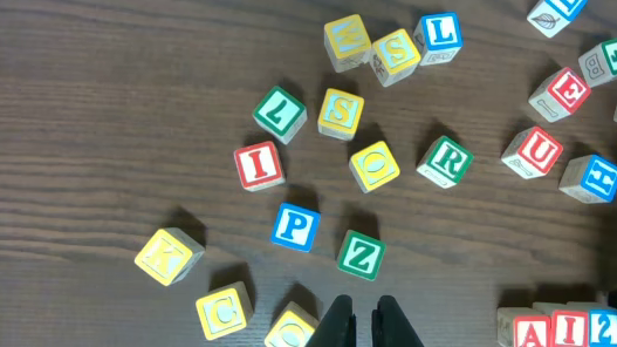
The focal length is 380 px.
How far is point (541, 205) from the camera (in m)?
0.333
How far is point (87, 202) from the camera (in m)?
0.296
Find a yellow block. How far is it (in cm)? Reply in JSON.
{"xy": [396, 52], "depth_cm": 30.0}
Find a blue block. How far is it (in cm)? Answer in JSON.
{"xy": [296, 223], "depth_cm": 28.1}
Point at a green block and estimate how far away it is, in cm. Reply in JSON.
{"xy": [362, 251], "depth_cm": 28.4}
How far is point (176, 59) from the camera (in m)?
0.314
